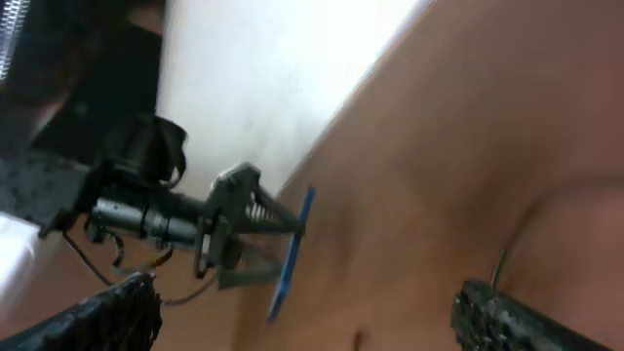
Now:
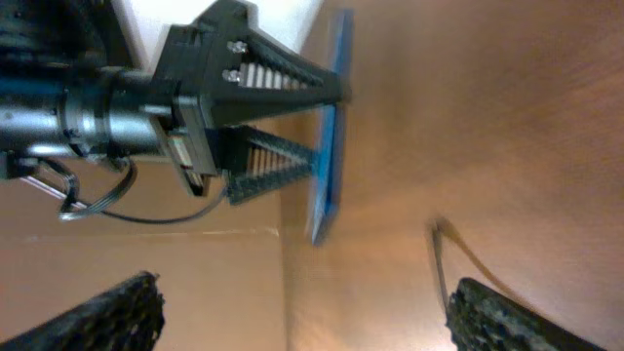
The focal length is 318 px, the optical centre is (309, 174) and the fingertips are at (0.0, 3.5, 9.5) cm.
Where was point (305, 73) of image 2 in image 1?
[282, 215]
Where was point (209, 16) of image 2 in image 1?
[238, 176]
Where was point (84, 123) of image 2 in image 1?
[155, 219]
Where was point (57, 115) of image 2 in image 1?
[142, 212]
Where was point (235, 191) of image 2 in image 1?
[224, 279]
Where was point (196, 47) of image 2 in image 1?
[230, 191]
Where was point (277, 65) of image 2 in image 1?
[269, 207]
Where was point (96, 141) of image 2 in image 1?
[157, 230]
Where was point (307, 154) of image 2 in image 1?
[275, 264]
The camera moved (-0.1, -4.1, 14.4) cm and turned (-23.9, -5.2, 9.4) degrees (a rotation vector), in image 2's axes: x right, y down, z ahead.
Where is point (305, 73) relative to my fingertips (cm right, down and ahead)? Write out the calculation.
Same point in image 1: (282, 215)
Lens distortion: small
With the camera's turn undone = (282, 215) rotated by (23.9, 5.2, -9.4) degrees = (307, 82)
Disparity in y = 82 − 73 = 9 px, too small to triangulate
Depth by eye ≈ 17.3 cm
Right of the camera = (x − centre x) × depth ÷ focal length = (305 − 309) × 17.3 ÷ 318 = -0.2 cm
Down from the camera = (y − centre y) × depth ÷ focal length = (73 − 174) × 17.3 ÷ 318 = -5.5 cm
From the fingertips = (right, down, depth) − fingertips = (-0.2, -5.5, 17.3) − (0.0, 3.5, 9.5) = (-0.2, -9.0, 7.8) cm
Would closing now pinch that exact spot? no
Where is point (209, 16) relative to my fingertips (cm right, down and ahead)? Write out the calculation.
Same point in image 1: (238, 176)
Lens distortion: small
With the camera's turn undone = (238, 176) rotated by (23.9, 5.2, -9.4) degrees = (253, 48)
Disparity in x = 253 − 209 = 44 px
Pixels from centre = 253 − 309 = -56 px
Depth = (focal length × move right − pixels from centre × move ahead) ÷ disparity = (318 × (-0.1) − (-56) × 14.4) ÷ 44 = (-31.8 − (-806.4)) ÷ 44 = 774.6 ÷ 44 = 17.6 cm
Right of the camera ≈ -5.6 cm
Down from the camera ≈ -8.9 cm
From the fingertips = (right, down, depth) − fingertips = (-5.6, -8.9, 17.6) − (0.0, 3.5, 9.5) = (-5.6, -12.4, 8.1) cm
Would closing now pinch that exact spot? no
